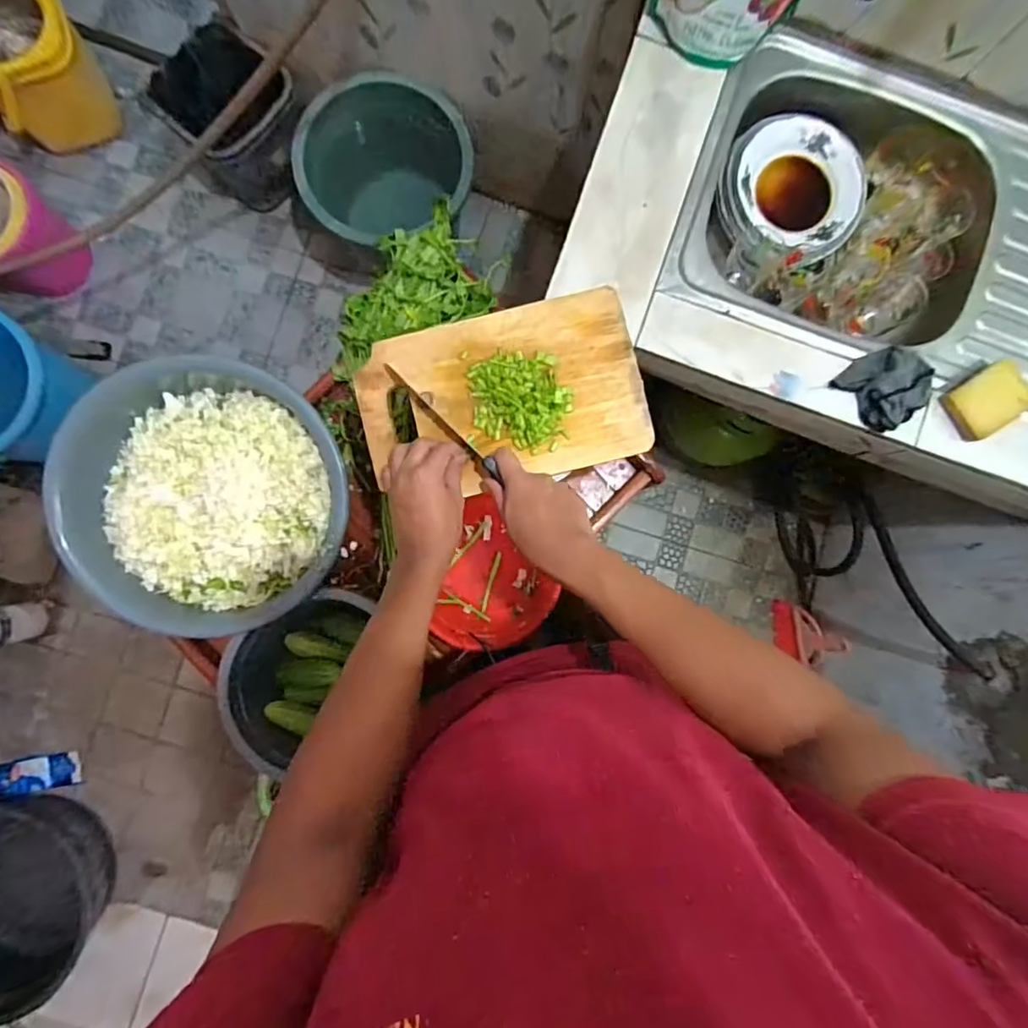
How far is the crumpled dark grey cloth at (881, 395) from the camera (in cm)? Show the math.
Edges: (861, 422), (926, 362)
Actual size ≈ 11.6 cm
Size in the image = √((926 - 861)² + (422 - 362)²) = 88 px
Focal length ≈ 560 px
Distance = focal length · actual size / size in the image = 560 · 11.6 / 88 = 73.8 cm
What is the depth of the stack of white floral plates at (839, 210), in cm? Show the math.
Edges: (717, 187), (867, 187)
Actual size ≈ 20.9 cm
Size in the image = 867 - 717 = 150 px
Distance = focal length · actual size / size in the image = 560 · 20.9 / 150 = 78.0 cm
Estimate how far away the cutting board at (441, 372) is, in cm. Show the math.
Edges: (363, 431), (637, 365)
Actual size ≈ 29.5 cm
Size in the image = √((637 - 363)² + (431 - 365)²) = 282 px
Distance = focal length · actual size / size in the image = 560 · 29.5 / 282 = 58.6 cm
